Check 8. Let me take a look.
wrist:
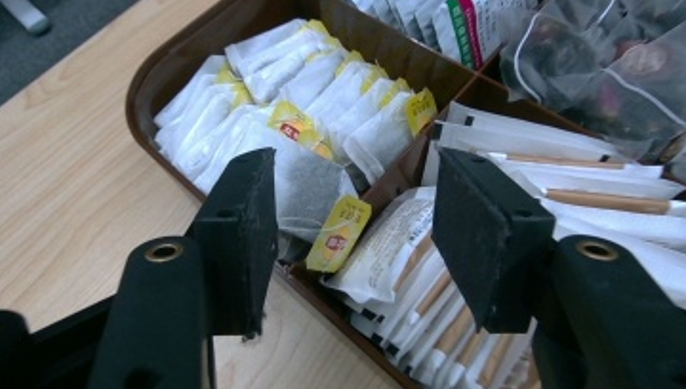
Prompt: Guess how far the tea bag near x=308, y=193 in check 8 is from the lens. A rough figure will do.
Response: 178 mm

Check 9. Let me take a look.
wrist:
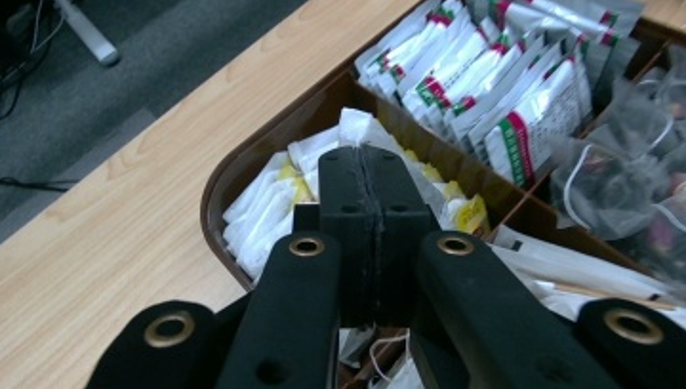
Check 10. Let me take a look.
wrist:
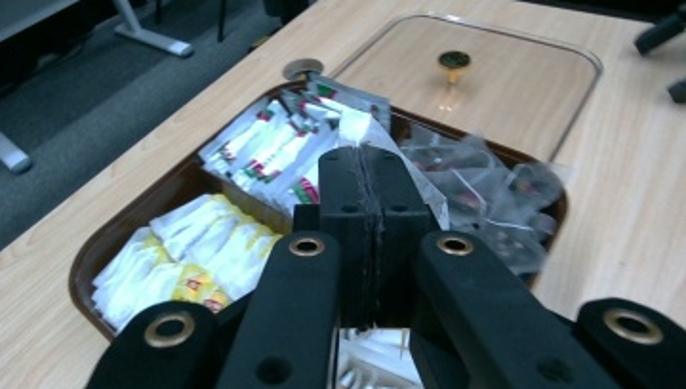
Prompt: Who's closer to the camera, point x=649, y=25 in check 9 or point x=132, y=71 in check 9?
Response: Point x=649, y=25 in check 9

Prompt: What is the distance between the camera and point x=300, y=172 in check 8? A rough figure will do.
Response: 181 mm

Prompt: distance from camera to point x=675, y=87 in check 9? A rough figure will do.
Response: 210 mm

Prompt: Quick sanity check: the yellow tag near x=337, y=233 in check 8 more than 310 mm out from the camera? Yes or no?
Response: No

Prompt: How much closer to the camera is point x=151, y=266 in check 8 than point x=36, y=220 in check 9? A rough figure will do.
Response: 235 mm

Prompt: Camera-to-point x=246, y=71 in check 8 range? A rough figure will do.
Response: 228 mm

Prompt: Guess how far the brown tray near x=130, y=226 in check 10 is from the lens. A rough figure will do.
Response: 297 mm

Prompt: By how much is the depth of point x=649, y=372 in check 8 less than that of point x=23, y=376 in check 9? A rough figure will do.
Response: 195 mm

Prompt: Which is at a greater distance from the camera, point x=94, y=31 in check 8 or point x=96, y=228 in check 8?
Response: Point x=94, y=31 in check 8

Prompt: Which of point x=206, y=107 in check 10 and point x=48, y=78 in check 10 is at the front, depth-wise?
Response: Point x=206, y=107 in check 10

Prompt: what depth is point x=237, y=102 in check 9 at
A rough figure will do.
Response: 334 mm

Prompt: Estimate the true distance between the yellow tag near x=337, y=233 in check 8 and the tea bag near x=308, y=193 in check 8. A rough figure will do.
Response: 24 mm

